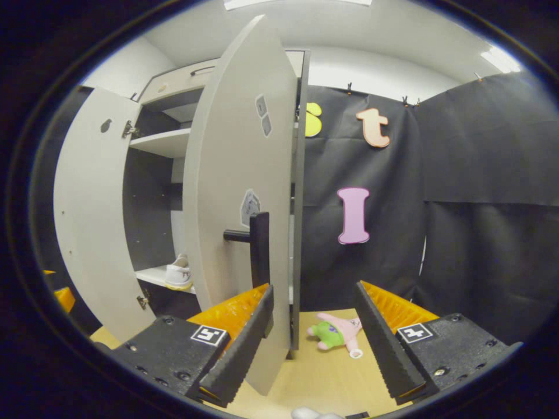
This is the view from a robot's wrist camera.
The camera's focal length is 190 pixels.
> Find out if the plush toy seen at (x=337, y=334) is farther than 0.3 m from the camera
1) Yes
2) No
1)
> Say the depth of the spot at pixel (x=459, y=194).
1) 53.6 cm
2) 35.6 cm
1)
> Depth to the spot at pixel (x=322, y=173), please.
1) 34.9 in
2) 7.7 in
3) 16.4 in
1)
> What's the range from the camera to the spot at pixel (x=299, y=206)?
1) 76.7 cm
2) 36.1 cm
2)
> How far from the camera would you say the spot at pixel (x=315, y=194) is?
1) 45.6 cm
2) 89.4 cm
2)
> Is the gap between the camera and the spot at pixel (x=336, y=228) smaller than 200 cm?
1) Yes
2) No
1)
